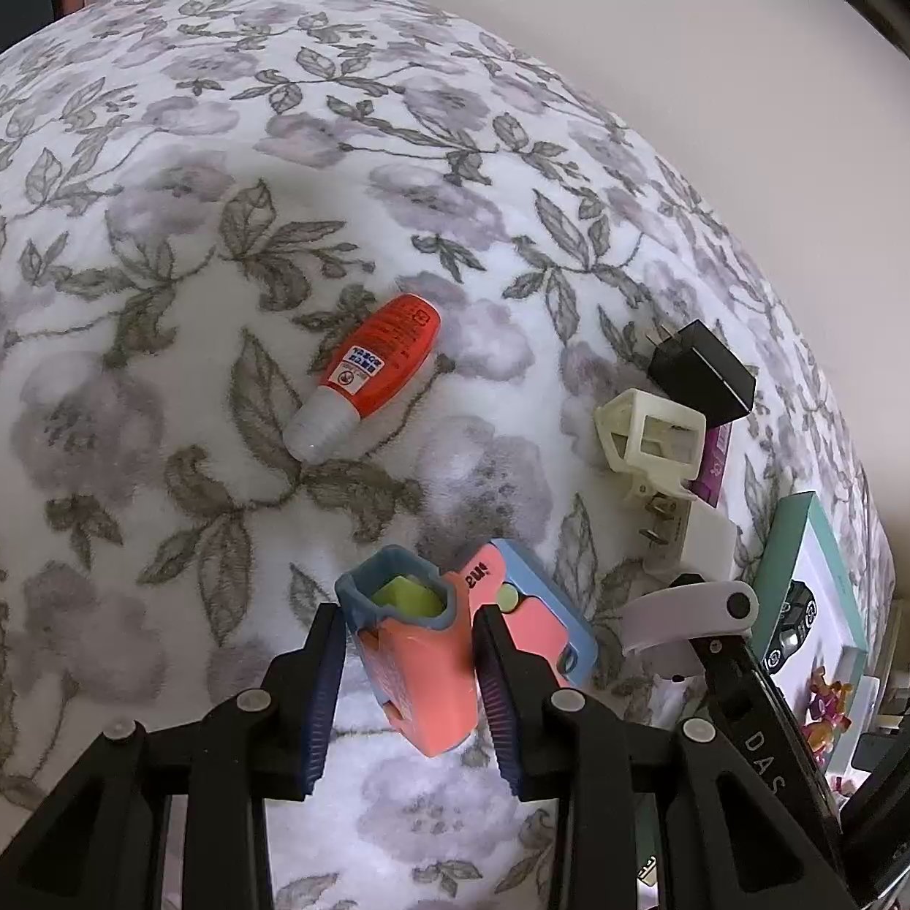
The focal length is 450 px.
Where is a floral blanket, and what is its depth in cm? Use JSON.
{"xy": [91, 281], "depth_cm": 14.3}
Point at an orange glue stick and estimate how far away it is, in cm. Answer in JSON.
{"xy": [376, 361], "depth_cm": 15.1}
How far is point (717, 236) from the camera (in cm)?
27.1
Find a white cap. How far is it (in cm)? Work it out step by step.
Location: (311, 437)
Edge pixels: (292, 454), (346, 397)
Span in the image = sqrt((346 - 292)^2 + (454 - 397)^2) = 79 px
Real span: about 2.7 cm
Distance from the camera = focal length * real span / span in the image = 450 * 2.7 / 79 = 15.4 cm
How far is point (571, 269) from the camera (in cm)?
20.8
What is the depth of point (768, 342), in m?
0.265
